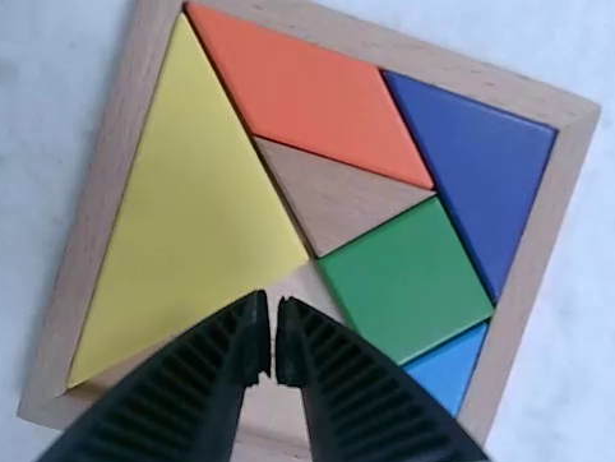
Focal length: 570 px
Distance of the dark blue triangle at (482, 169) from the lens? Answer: 15.5 cm
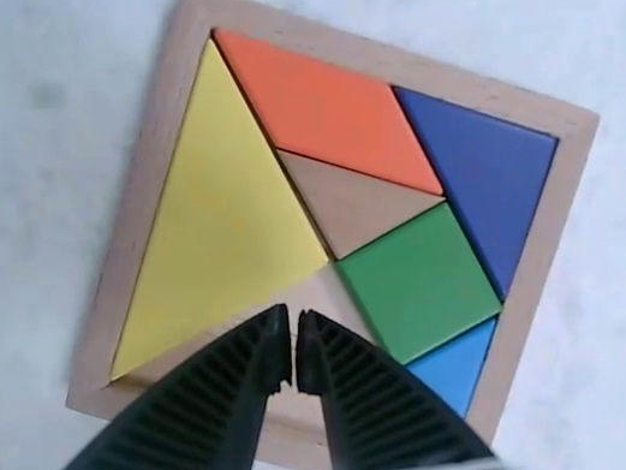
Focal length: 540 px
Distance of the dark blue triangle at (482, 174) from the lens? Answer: 15.6 cm
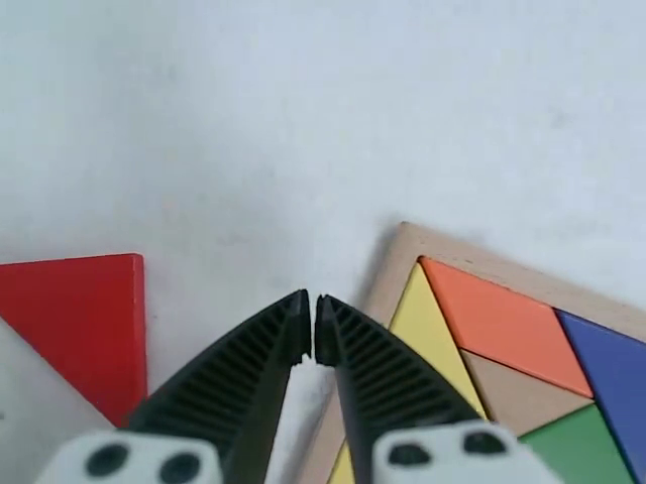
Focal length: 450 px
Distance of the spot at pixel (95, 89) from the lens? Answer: 19.1 cm
